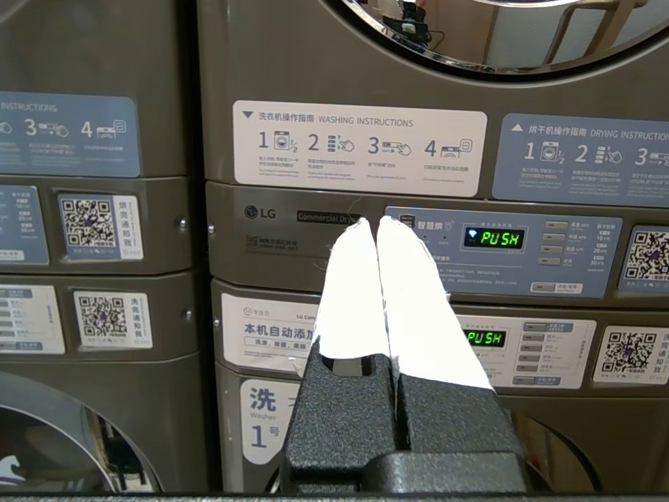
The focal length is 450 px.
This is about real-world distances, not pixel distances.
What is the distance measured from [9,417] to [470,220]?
2.372 ft

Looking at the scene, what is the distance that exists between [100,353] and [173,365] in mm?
101

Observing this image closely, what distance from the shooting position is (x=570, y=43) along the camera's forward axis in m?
0.47

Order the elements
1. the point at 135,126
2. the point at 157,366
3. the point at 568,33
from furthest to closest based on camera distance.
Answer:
the point at 157,366 → the point at 135,126 → the point at 568,33

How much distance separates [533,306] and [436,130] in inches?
9.87

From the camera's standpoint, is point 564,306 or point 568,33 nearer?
point 568,33

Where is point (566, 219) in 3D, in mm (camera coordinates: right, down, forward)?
(270, -37, 525)

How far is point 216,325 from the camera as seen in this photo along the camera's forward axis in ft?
2.05

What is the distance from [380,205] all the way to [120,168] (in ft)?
1.04

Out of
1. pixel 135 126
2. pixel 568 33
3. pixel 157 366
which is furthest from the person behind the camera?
pixel 157 366

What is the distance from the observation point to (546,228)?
0.53m

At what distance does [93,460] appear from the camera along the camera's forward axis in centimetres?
70.4

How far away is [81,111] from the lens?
531 millimetres

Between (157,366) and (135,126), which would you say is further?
(157,366)

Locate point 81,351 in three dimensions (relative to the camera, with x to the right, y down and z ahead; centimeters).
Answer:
(-35.3, 14.0, 63.4)

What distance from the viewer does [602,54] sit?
1.533 ft

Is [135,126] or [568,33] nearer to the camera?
[568,33]

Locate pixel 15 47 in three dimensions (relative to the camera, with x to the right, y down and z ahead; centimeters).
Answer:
(-35.6, -22.8, 50.7)

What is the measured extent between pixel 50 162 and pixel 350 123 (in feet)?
1.20

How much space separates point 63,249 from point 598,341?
0.70 m

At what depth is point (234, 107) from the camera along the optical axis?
512 mm

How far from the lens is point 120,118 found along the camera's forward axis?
0.54 meters

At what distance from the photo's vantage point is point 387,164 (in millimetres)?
514
